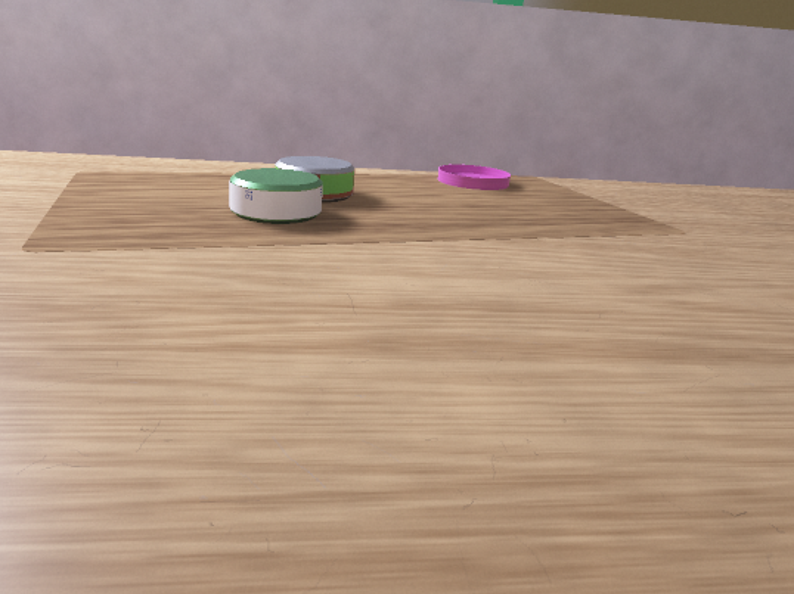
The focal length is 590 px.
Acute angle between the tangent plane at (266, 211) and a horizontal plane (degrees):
89
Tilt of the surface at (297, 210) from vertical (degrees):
0
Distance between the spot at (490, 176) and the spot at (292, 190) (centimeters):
37.6
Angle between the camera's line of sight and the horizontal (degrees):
22
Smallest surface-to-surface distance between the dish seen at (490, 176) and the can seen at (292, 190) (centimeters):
22.6
